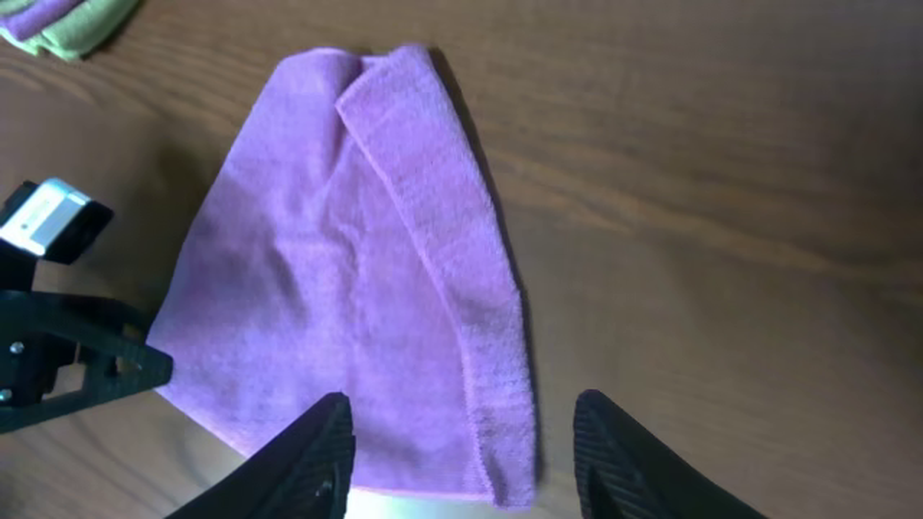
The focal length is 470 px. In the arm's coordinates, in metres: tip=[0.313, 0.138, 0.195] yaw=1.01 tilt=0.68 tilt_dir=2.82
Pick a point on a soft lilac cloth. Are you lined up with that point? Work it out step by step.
Soft lilac cloth: at (343, 293)
Where the gripper would land if lowered vertically: (519, 386)
Error right in the picture ≈ -0.118 m
Error up in the picture ≈ 0.060 m
Picture right, in the arm's axes = (cos(yaw), sin(yaw)) = (cos(1.01), sin(1.01)) = (0.532, 0.847)
Picture up, in the arm's axes = (-sin(yaw), cos(yaw)) = (-0.847, 0.532)
Move = error right · picture right + error up · picture up = -0.118 · (0.532, 0.847) + 0.060 · (-0.847, 0.532) = (-0.114, -0.068) m
Target = tip + move = (0.313, 0.138) + (-0.114, -0.068) = (0.199, 0.070) m
Distance to move = √((-0.114)² + (-0.068)²) = 0.133 m
Lined up (within 0.02 m)? 0.133 ≥ 0.02, so no
